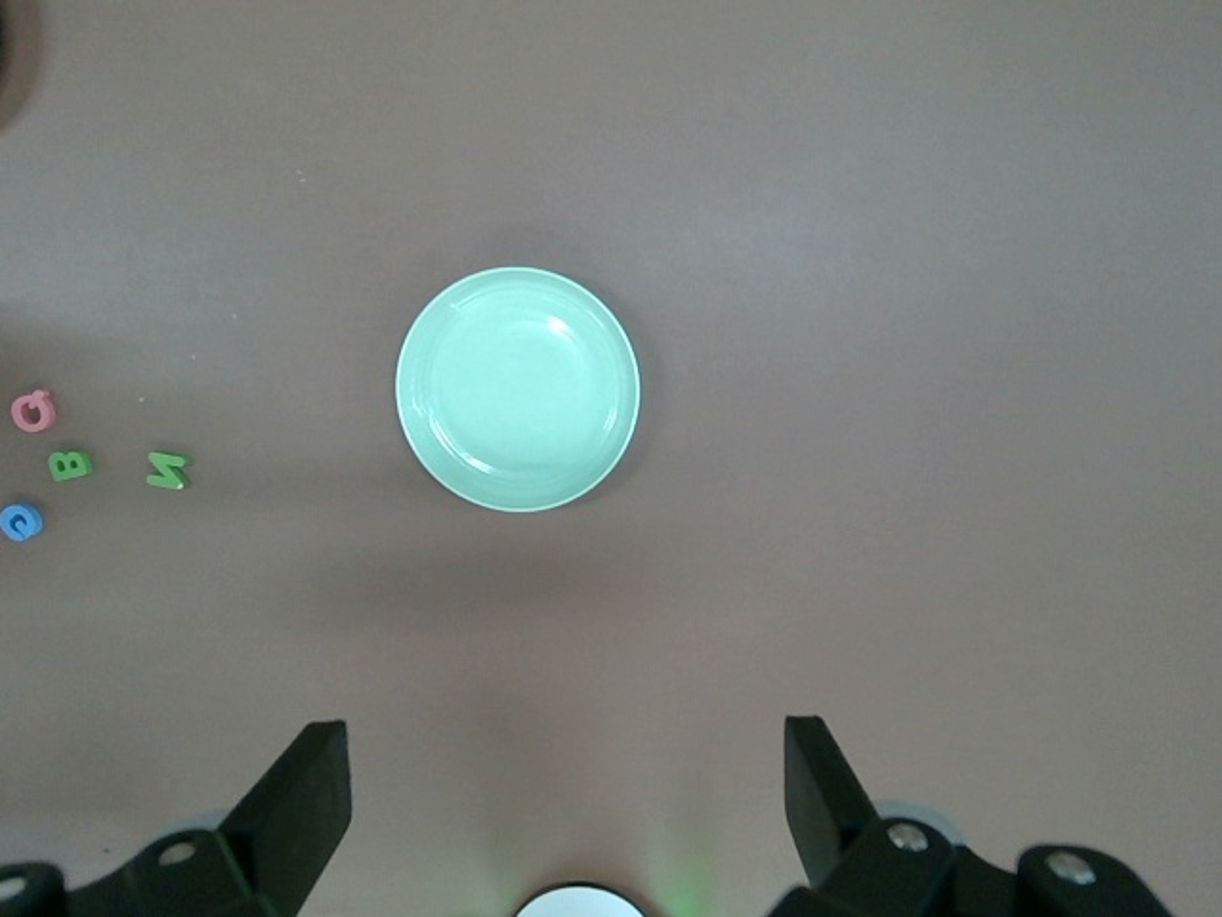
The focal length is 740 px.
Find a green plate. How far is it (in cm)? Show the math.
Position in the image: (520, 381)
Opposite edges: (517, 268), (517, 511)
Apparent span = 511 - 268 = 243 px
Physical span ≈ 19.7 cm
Depth = focal length * physical span / apparent span = 740 * 19.7 / 243 = 60.0 cm
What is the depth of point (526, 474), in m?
0.625
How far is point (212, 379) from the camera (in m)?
0.629
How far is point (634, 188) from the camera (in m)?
0.593
